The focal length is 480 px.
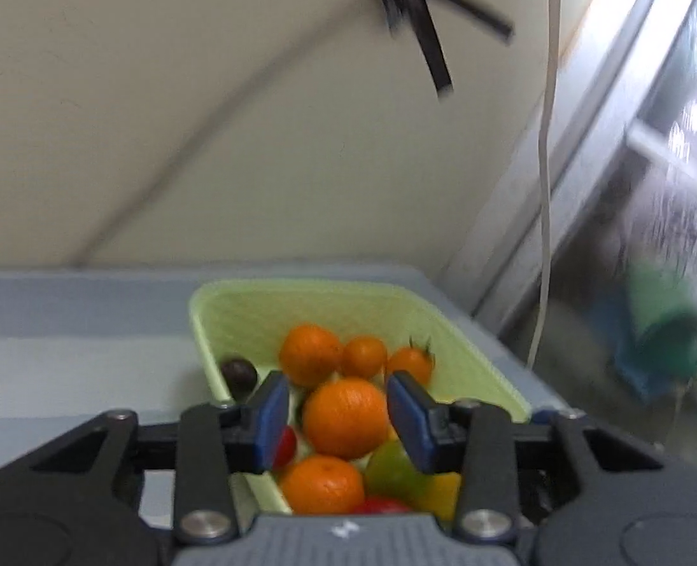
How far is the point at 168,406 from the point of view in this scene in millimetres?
238

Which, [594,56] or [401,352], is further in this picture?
[594,56]

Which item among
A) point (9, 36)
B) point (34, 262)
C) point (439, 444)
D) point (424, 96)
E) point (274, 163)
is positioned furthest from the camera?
point (424, 96)

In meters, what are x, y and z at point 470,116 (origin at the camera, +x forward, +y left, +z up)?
(0.442, -0.122, 0.166)

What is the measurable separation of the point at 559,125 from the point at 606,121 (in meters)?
0.06

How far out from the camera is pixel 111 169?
0.28m

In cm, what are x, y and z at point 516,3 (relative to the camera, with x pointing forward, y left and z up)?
(37.2, -16.0, 26.4)

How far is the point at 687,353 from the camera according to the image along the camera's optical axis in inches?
16.57

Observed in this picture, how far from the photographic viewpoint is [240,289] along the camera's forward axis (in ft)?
0.85

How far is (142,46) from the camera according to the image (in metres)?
0.24

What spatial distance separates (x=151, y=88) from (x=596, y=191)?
477 mm

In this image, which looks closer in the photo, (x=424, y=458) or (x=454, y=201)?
(x=424, y=458)

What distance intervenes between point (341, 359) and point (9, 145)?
9.75 inches

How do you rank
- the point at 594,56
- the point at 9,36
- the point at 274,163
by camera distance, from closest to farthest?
1. the point at 9,36
2. the point at 274,163
3. the point at 594,56

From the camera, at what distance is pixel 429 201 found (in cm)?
49.2

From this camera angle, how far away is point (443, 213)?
522mm

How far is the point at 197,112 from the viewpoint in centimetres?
29.1

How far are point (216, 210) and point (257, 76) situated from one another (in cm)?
10.8

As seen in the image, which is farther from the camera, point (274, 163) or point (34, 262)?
point (274, 163)

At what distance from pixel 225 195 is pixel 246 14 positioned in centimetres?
13.8

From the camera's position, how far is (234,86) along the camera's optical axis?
294 mm

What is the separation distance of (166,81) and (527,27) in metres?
0.35

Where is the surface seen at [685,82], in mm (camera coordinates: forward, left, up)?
(393, -377, 221)
